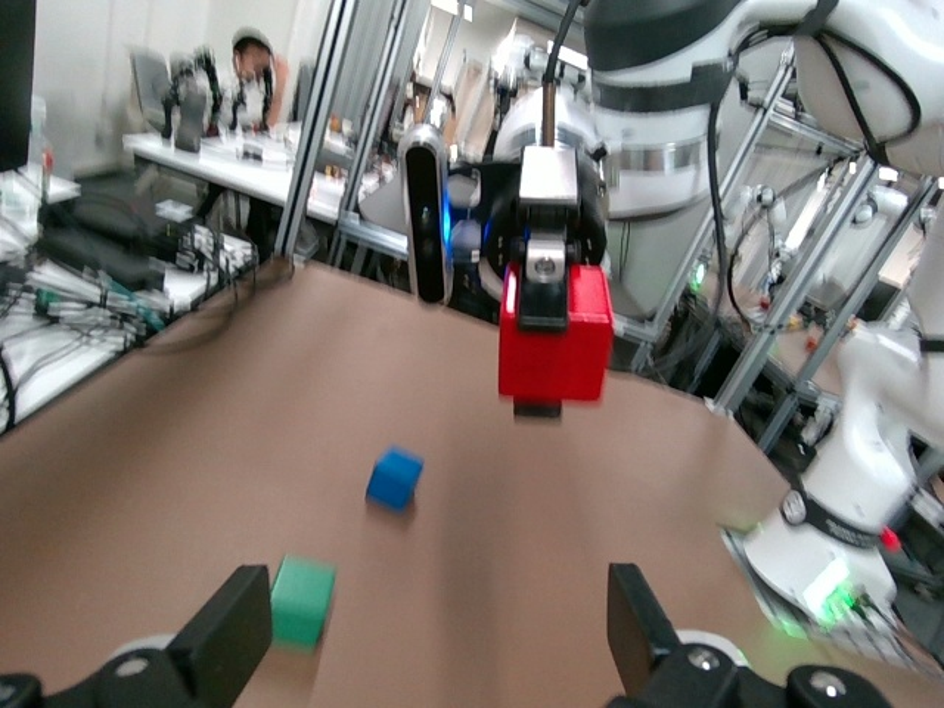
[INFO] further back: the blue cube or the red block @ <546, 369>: The blue cube.
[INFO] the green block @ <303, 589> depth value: 19.2 inches.
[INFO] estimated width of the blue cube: 2.1 inches.
